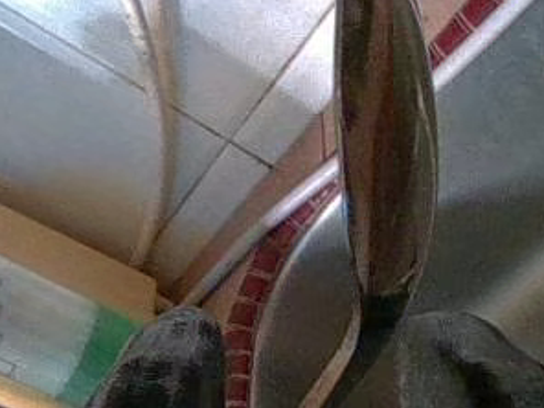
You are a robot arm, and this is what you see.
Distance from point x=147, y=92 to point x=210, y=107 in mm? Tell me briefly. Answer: The distance of point x=210, y=107 from point x=147, y=92 is about 42 mm.
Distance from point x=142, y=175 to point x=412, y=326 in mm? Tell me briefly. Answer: The distance of point x=412, y=326 from point x=142, y=175 is about 442 mm.
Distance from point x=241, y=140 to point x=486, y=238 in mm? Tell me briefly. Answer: The distance of point x=486, y=238 from point x=241, y=140 is about 174 mm.
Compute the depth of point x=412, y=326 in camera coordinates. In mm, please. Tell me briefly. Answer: Point x=412, y=326 has a depth from the camera of 100 mm.
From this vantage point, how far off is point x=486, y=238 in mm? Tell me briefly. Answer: Point x=486, y=238 sits 436 mm from the camera.
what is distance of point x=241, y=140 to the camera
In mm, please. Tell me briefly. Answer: The depth of point x=241, y=140 is 506 mm.
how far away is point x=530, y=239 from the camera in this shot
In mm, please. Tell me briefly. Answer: The camera depth at point x=530, y=239 is 433 mm.
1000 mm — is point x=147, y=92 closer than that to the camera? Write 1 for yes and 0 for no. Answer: 1
